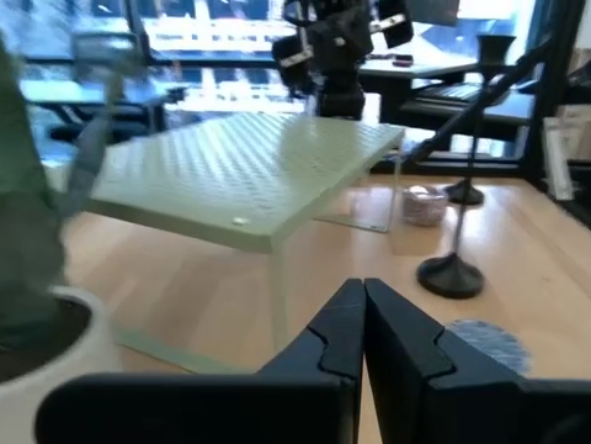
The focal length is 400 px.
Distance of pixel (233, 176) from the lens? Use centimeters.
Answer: approx. 30 cm
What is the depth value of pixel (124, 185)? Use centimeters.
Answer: approx. 28 cm
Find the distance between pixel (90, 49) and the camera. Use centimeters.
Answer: approx. 279 cm
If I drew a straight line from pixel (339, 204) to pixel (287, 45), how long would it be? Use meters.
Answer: approx. 0.23 m
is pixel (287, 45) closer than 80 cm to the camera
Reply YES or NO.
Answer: YES
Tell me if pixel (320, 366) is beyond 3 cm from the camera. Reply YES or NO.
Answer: YES
